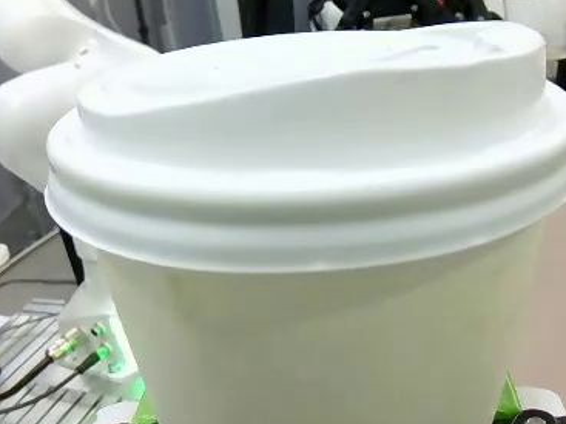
1. How far is the spot at (424, 150) away from the spot at (540, 299) in meters?
Approximately 0.467 meters.
2. Can you tell me which is farther away, the spot at (330, 159) or the spot at (429, 8)?
It's the spot at (429, 8).
3. Report the depth value at the smooth plastic lid at pixel (316, 139). I need it in meters.
Approximately 0.063 meters.
